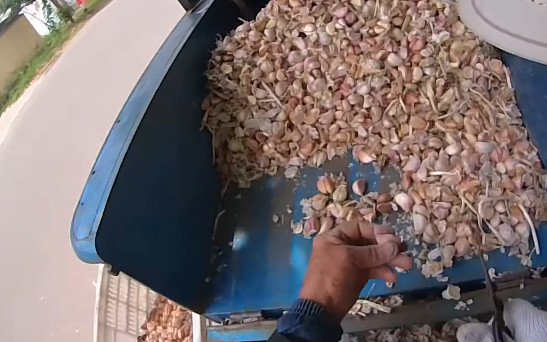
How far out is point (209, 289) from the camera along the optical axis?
1.986 feet

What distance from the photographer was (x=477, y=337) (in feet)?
0.690

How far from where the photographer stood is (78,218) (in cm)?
48.9

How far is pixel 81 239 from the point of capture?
0.451 metres

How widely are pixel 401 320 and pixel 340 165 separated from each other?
0.303 meters

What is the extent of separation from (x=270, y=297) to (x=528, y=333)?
0.394 metres

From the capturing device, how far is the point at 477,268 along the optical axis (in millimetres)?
406

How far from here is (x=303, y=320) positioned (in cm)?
30.9

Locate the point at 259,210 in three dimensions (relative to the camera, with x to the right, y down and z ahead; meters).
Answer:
(-0.027, 0.074, 0.658)

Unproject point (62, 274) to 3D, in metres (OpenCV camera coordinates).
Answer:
(-1.046, 0.418, 1.398)

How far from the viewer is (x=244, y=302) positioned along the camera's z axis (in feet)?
1.805

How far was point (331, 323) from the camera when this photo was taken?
0.325 metres

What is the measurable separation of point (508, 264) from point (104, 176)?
2.012 ft

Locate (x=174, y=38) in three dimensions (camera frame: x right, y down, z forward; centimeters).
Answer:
(-25.6, -32.7, 79.3)

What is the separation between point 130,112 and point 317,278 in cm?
48.0

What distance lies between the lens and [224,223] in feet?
2.241
